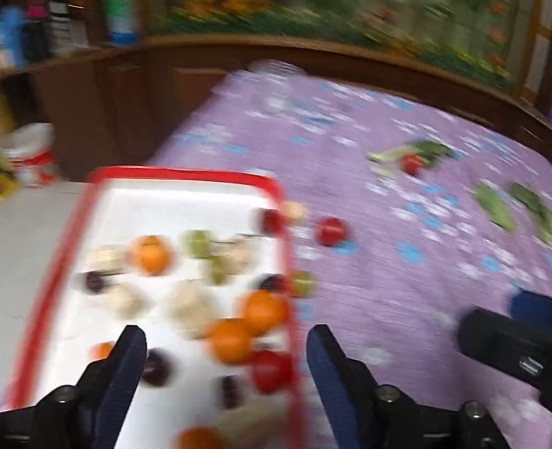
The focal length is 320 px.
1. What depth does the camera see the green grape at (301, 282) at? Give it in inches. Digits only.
10.9
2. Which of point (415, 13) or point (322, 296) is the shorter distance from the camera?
point (322, 296)
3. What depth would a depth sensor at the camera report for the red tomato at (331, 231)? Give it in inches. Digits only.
12.6
